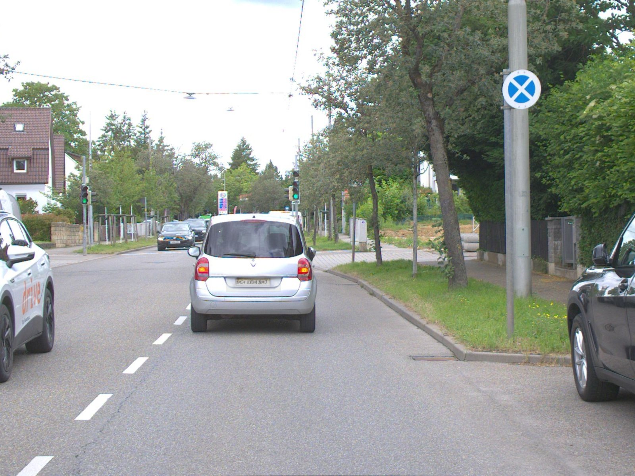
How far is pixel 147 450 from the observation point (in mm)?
9152

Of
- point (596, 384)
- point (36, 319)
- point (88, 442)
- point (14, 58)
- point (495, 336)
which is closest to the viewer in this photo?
point (88, 442)

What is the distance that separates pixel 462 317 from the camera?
1806cm

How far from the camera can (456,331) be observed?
17.3m

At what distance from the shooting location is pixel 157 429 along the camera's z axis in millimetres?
10153

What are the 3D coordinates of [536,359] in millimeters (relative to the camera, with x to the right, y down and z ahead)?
(2232, 1235, 13835)

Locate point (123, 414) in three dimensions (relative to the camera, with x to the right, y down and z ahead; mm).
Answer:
(-1559, 1405, 10918)

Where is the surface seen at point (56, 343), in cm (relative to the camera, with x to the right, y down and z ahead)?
(-302, 121, 1581)

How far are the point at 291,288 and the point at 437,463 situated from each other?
845 centimetres

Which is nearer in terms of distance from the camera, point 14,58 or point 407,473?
point 407,473

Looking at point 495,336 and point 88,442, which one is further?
point 495,336

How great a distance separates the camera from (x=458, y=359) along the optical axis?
49.5ft

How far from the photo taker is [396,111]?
1147 inches

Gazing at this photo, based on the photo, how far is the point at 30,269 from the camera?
13906 mm

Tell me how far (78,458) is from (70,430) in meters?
1.38

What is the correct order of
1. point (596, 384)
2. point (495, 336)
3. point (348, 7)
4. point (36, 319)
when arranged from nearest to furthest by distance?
point (596, 384) → point (36, 319) → point (495, 336) → point (348, 7)

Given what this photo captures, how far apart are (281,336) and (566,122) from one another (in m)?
9.91

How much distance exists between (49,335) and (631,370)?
6243 mm

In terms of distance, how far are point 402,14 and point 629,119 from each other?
4.07 metres

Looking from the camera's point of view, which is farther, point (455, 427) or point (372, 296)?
point (372, 296)

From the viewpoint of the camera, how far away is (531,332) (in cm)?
1538

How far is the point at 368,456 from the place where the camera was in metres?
8.97

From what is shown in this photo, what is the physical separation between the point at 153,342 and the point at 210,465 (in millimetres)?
8347
